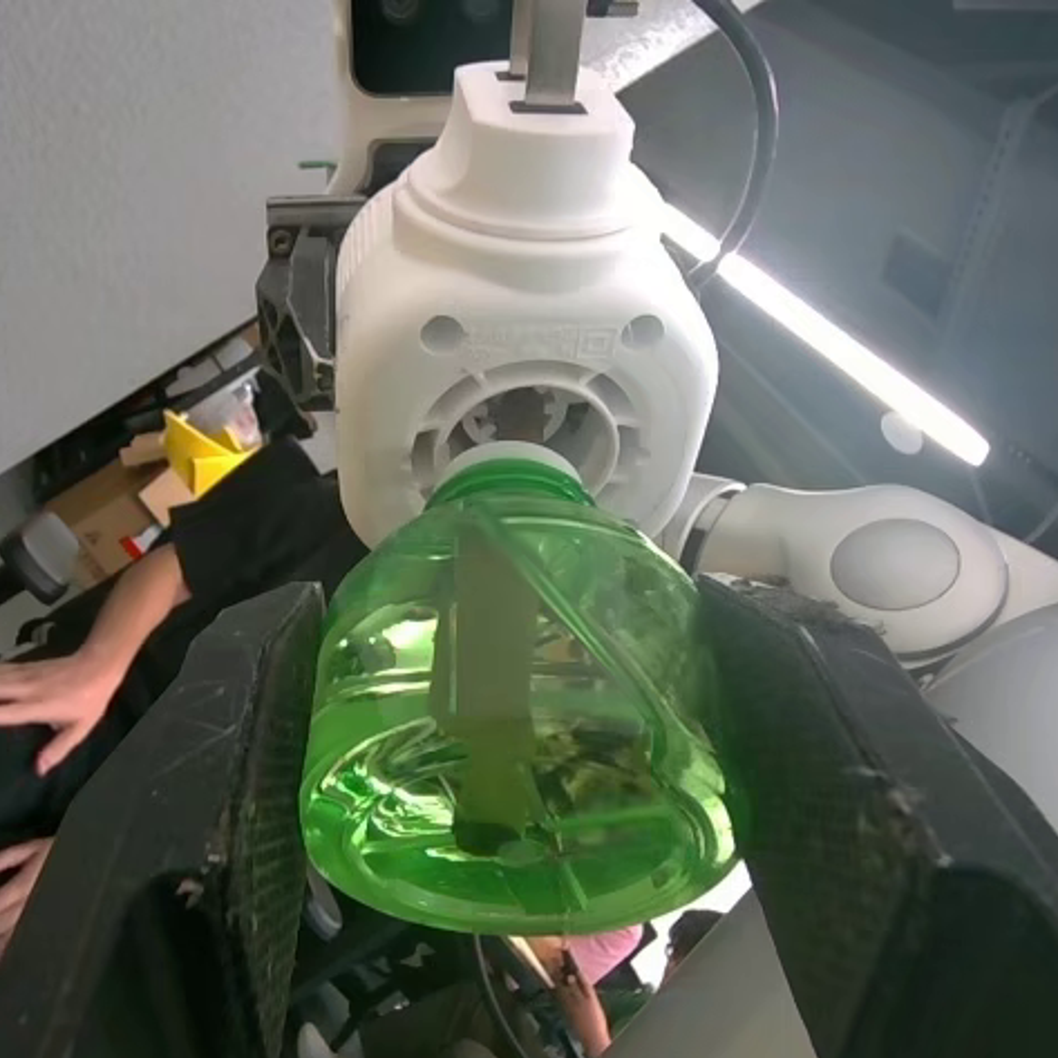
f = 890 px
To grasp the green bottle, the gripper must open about 41 millimeters.
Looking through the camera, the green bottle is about 90 millimeters away.
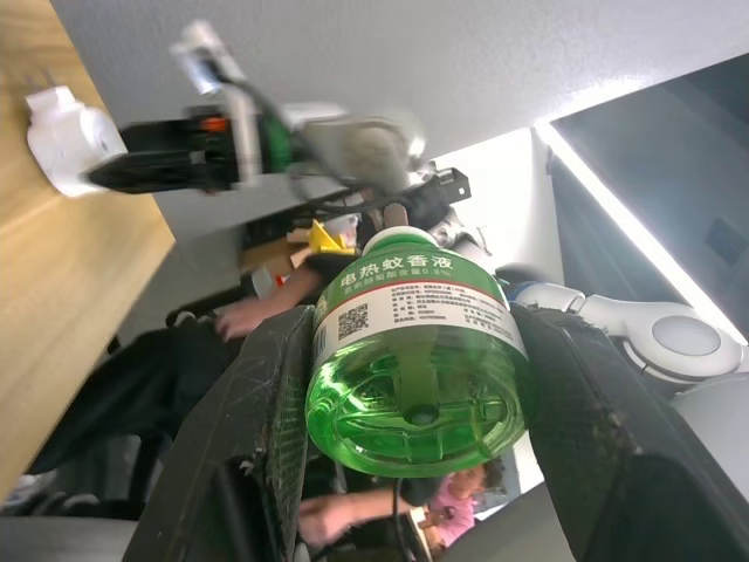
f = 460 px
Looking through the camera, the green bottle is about 76 millimeters away.
